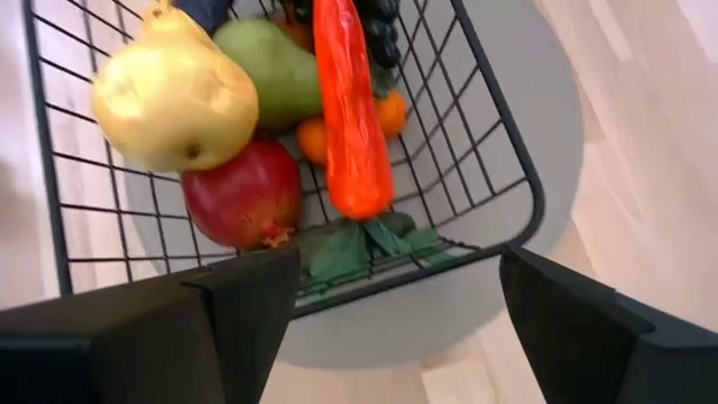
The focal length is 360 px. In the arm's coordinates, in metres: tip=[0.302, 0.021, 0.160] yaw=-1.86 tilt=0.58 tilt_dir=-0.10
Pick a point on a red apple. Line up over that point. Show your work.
Red apple: pixel (242, 192)
Spot straight below the gripper: (396, 269)
Error right in the picture ≈ -0.097 m
Error up in the picture ≈ 0.049 m
Picture right, in the arm's axes = (cos(yaw), sin(yaw)) = (cos(-1.86), sin(-1.86)) = (-0.285, -0.958)
Picture up, in the arm's axes = (-sin(yaw), cos(yaw)) = (0.958, -0.285)
Move = error right · picture right + error up · picture up = -0.097 · (-0.285, -0.958) + 0.049 · (0.958, -0.285) = (0.075, 0.079) m
Goal = tip + move = (0.302, 0.021) + (0.075, 0.079) = (0.377, 0.100) m
Length of the move = √(0.075² + 0.079²) = 0.109 m
Already lined up (within 0.02 m)? 0.109 ≥ 0.02, so no
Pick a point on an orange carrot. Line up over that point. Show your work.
Orange carrot: pixel (349, 112)
Spot straight below the gripper: (396, 269)
Error right in the picture ≈ -0.027 m
Error up in the picture ≈ 0.094 m
Picture right, in the arm's axes = (cos(yaw), sin(yaw)) = (cos(-1.86), sin(-1.86)) = (-0.285, -0.958)
Picture up, in the arm's axes = (-sin(yaw), cos(yaw)) = (0.958, -0.285)
Move = error right · picture right + error up · picture up = -0.027 · (-0.285, -0.958) + 0.094 · (0.958, -0.285) = (0.098, -0.001) m
Goal = tip + move = (0.302, 0.021) + (0.098, -0.001) = (0.400, 0.020) m
Length of the move = √(0.098² + (-0.001)²) = 0.098 m
Already lined up (within 0.02 m)? 0.098 ≥ 0.02, so no
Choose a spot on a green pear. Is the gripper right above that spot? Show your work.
Green pear: pixel (269, 67)
Spot straight below the gripper: (396, 269)
Error right in the picture ≈ -0.079 m
Error up in the picture ≈ 0.128 m
Picture right, in the arm's axes = (cos(yaw), sin(yaw)) = (cos(-1.86), sin(-1.86)) = (-0.285, -0.958)
Picture up, in the arm's axes = (-sin(yaw), cos(yaw)) = (0.958, -0.285)
Move = error right · picture right + error up · picture up = -0.079 · (-0.285, -0.958) + 0.128 · (0.958, -0.285) = (0.145, 0.039) m
Goal = tip + move = (0.302, 0.021) + (0.145, 0.039) = (0.447, 0.060) m
Length of the move = √(0.145² + 0.039²) = 0.150 m
Lined up (within 0.02 m)? 0.150 ≥ 0.02, so no
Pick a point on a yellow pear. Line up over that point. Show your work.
Yellow pear: pixel (168, 95)
Spot straight below the gripper: (396, 269)
Error right in the picture ≈ -0.105 m
Error up in the picture ≈ 0.079 m
Picture right, in the arm's axes = (cos(yaw), sin(yaw)) = (cos(-1.86), sin(-1.86)) = (-0.285, -0.958)
Picture up, in the arm's axes = (-sin(yaw), cos(yaw)) = (0.958, -0.285)
Move = error right · picture right + error up · picture up = -0.105 · (-0.285, -0.958) + 0.079 · (0.958, -0.285) = (0.106, 0.078) m
Goal = tip + move = (0.302, 0.021) + (0.106, 0.078) = (0.408, 0.099) m
Length of the move = √(0.106² + 0.078²) = 0.132 m
Already lined up (within 0.02 m)? 0.132 ≥ 0.02, so no
